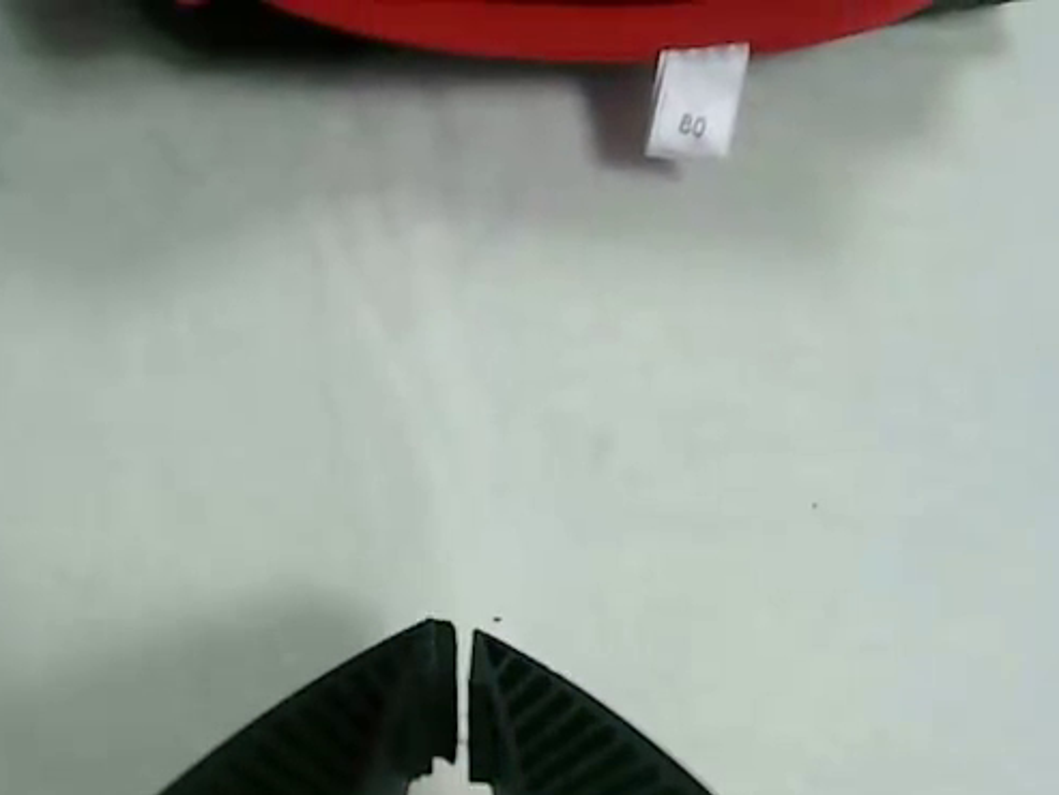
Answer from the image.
**Question:** From this photo, how wide is the small white tag?
**Answer:** 15 mm wide.

